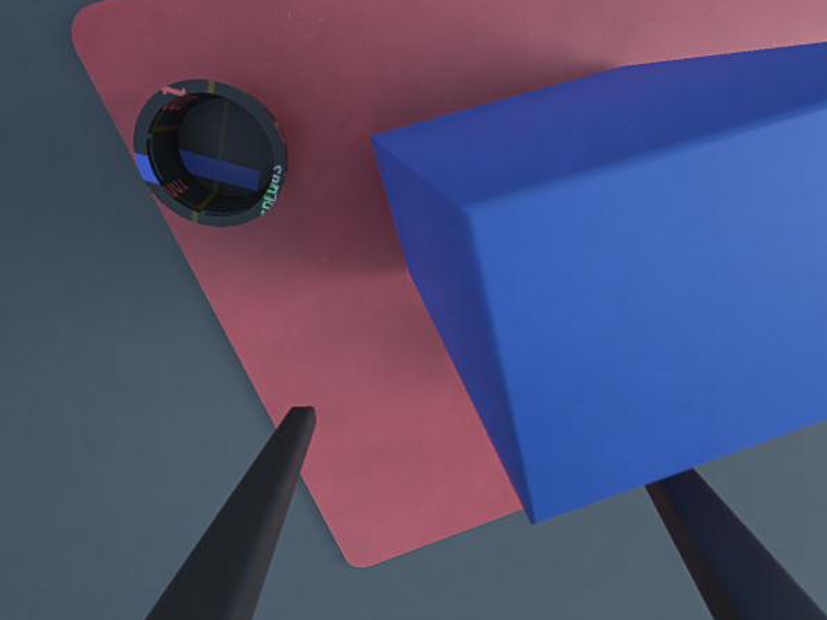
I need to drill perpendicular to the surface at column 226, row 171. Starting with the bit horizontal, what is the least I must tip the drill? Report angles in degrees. roughly 90°
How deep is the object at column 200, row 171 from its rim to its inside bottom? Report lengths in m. roughly 0.031 m
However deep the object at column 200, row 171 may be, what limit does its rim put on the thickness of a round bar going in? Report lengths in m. roughly 0.038 m
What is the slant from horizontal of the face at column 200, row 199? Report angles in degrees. roughly 87°
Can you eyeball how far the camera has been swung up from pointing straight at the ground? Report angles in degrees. roughly 24°
